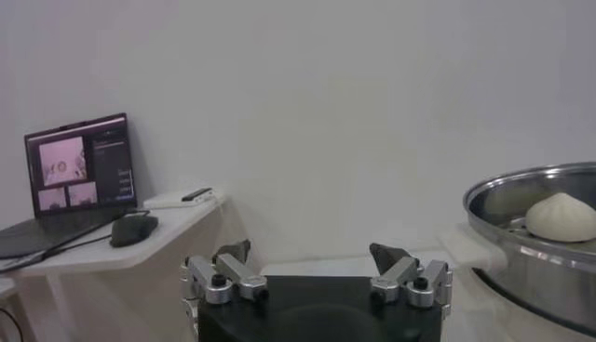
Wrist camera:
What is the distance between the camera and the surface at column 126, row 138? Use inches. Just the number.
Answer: 32.2
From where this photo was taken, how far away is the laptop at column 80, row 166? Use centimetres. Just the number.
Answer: 86.1
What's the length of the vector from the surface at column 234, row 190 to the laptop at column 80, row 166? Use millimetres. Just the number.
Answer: 463
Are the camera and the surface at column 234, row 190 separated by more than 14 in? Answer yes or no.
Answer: Yes
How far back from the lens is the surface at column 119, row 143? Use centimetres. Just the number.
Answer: 82.3
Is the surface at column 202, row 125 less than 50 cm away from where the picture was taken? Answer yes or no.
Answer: No
